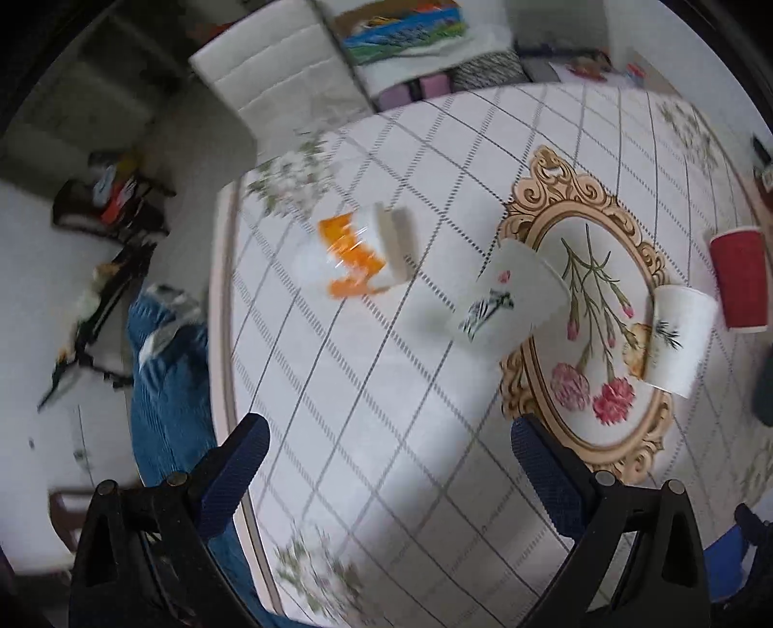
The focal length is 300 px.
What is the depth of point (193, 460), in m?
0.67
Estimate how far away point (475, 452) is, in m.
0.26
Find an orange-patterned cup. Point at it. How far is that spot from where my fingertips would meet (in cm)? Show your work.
Where the fingertips would meet: at (388, 405), depth ~ 13.1 cm
Orange-patterned cup: at (355, 253), depth ~ 24.2 cm
Ahead = object depth - fingertip depth = 24.2 - 13.1 = 11.1 cm
Right of the fingertips ~ -2.8 cm
Down from the fingertips ~ -9.7 cm
Straight-line distance = sqrt(ahead**2 + right**2 + down**2) = sqrt(11.1**2 + (-2.8)**2 + (-9.7)**2) = 15.0 cm
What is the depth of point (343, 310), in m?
0.31
